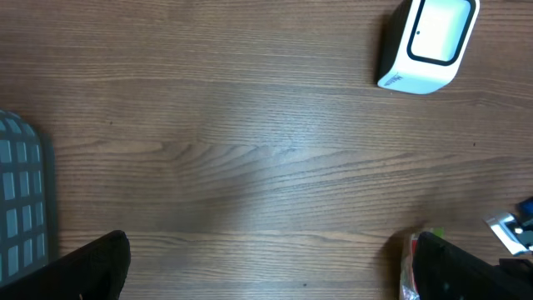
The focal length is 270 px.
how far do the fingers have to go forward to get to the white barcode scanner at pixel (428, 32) 0.301 metres
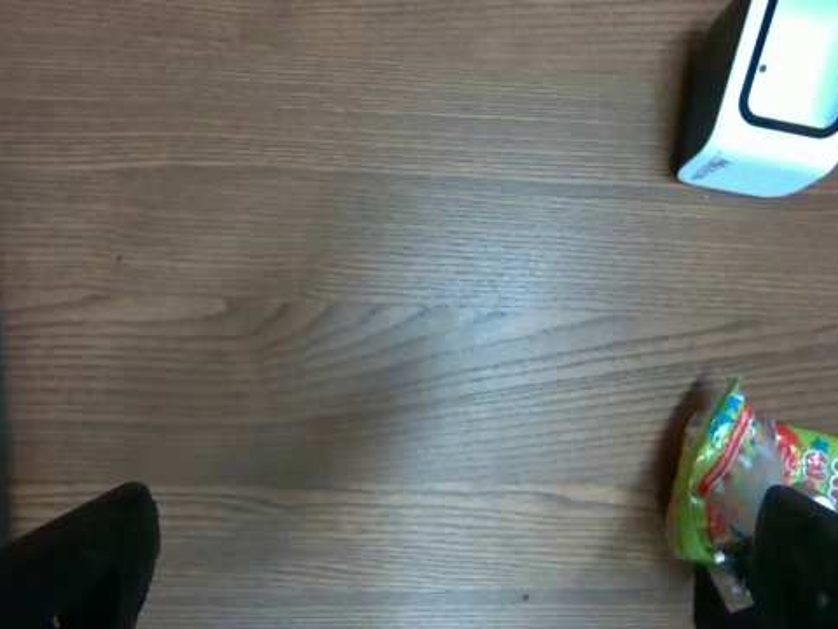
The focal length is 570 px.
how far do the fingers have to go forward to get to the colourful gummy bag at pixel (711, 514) 0.191 metres
